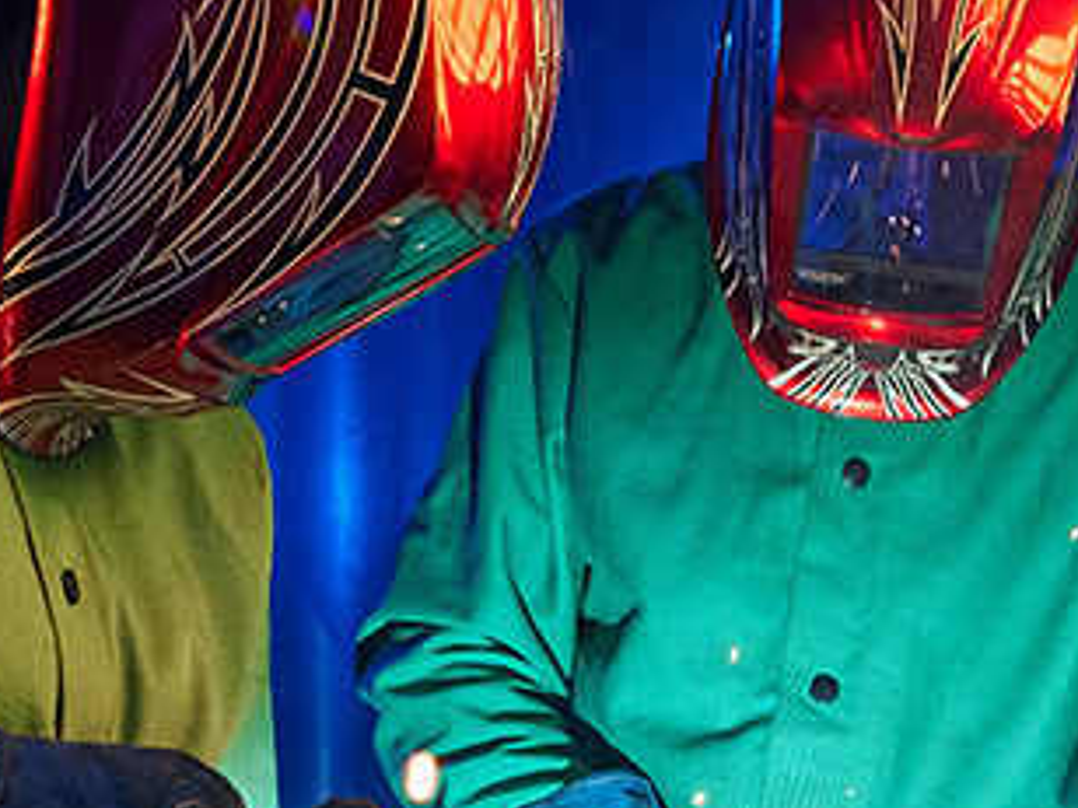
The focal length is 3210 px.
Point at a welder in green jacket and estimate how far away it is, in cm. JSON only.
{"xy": [929, 592], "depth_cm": 200.0}
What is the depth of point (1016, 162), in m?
1.669
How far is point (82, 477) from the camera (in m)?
1.508
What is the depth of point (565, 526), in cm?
209.8
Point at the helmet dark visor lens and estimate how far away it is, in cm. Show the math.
Pixel: (897, 225)
Edges: (799, 222), (995, 225)
Apparent size = sqrt((995 - 799)**2 + (225 - 222)**2) = 196 px
Actual size ~ 10.4 cm
Distance from the camera = focal length * actual size / apparent size = 3210 * 10.4 / 196 = 170.3 cm
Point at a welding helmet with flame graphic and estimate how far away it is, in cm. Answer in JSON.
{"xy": [264, 103], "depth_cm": 138.3}
